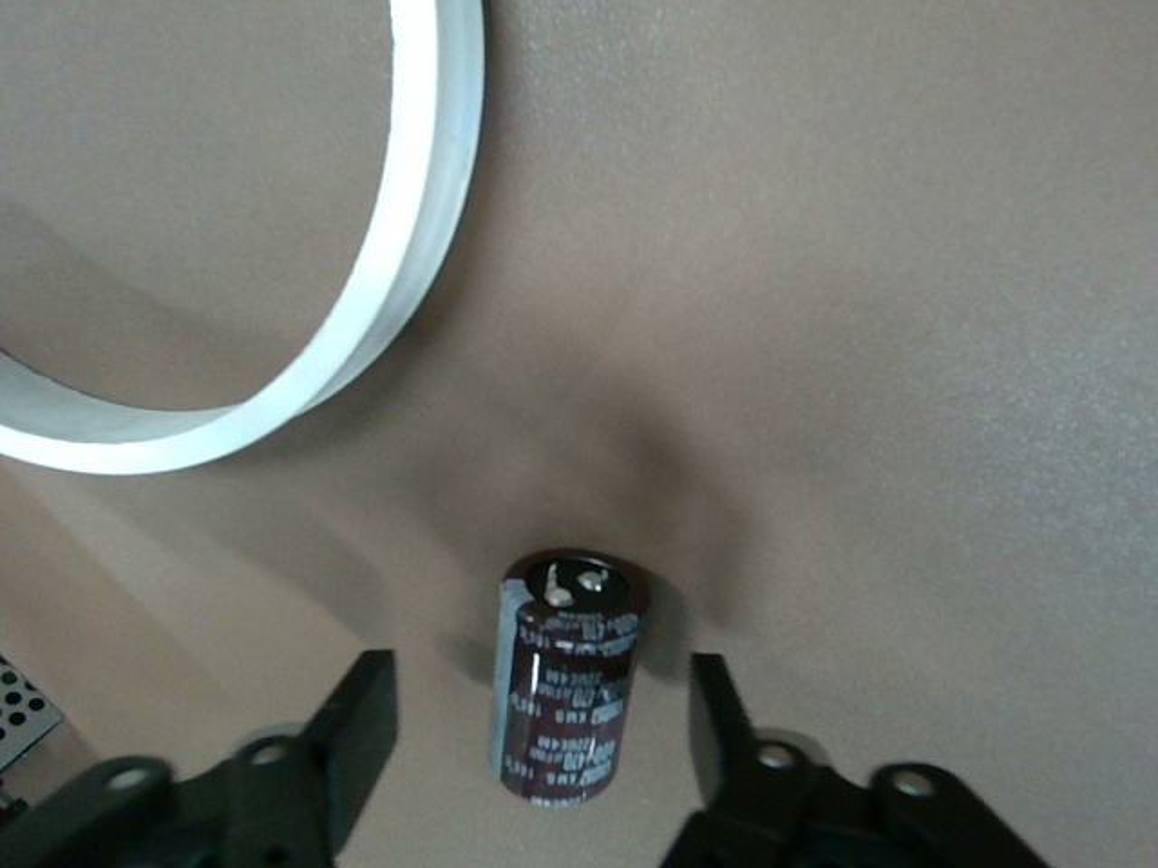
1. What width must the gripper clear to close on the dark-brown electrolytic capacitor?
Around 0.028 metres
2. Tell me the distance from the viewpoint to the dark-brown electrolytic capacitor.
Around 0.134 metres
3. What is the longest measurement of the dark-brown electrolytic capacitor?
Around 0.053 metres
